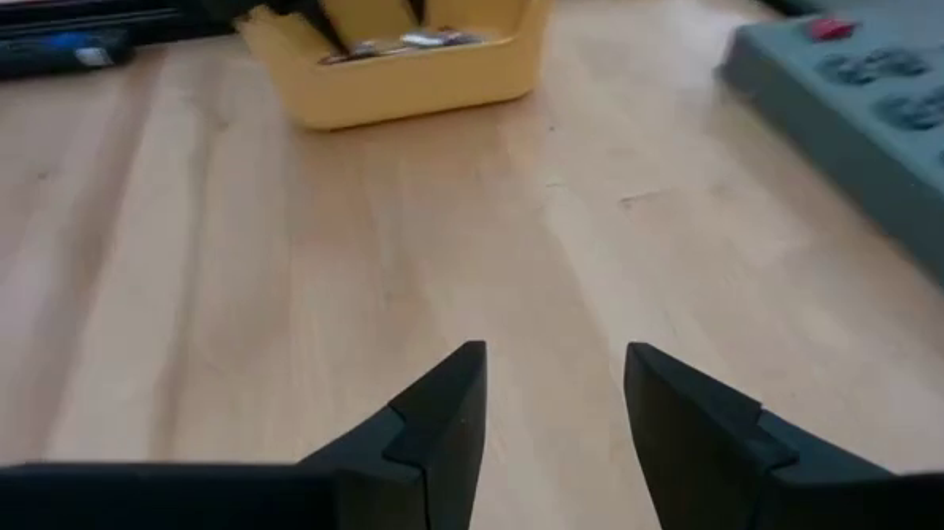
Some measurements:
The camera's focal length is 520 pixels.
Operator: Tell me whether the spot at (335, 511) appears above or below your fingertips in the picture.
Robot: below
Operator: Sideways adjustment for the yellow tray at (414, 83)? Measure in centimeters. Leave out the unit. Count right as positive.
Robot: -7.3
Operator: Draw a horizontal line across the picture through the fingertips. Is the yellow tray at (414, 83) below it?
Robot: no
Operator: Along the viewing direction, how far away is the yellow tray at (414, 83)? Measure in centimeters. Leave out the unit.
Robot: 32.8
